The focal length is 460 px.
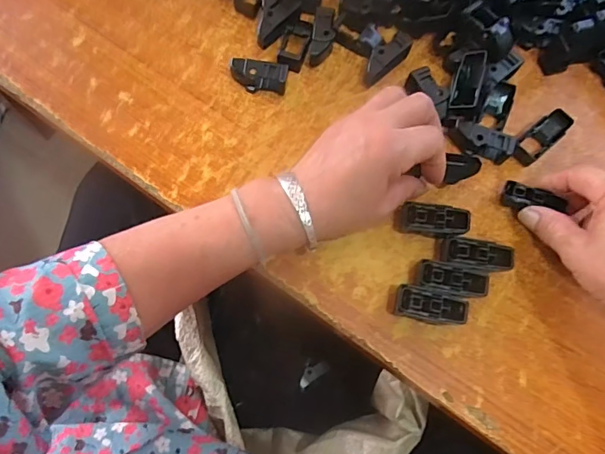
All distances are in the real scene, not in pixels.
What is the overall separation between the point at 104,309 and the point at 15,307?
0.05 m

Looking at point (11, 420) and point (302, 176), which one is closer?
point (11, 420)

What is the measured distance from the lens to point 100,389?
385 mm

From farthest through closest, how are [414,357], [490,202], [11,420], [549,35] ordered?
1. [549,35]
2. [490,202]
3. [414,357]
4. [11,420]

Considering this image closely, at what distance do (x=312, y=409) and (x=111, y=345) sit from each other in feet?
1.17

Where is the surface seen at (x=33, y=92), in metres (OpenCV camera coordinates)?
(-0.233, -0.116, 0.382)

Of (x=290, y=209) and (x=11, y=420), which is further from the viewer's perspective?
(x=290, y=209)

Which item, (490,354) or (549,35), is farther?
(549,35)

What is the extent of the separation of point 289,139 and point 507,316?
0.729 feet

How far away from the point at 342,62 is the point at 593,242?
0.805 ft

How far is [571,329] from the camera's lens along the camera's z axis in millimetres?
358

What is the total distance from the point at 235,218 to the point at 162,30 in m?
0.22

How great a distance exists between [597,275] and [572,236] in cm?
3.3

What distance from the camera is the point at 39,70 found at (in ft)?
1.28

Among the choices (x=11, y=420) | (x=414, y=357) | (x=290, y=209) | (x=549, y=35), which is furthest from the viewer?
(x=549, y=35)

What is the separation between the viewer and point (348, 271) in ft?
1.17

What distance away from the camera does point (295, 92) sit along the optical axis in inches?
15.81

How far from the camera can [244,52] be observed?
410 millimetres

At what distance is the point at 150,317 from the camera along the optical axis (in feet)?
0.94

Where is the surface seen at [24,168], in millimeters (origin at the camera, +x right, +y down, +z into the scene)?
(-612, -129, 973)

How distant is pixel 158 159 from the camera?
372mm

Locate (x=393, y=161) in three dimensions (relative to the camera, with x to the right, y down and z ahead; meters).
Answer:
(0.060, -0.044, 0.308)

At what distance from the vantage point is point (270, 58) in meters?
0.41
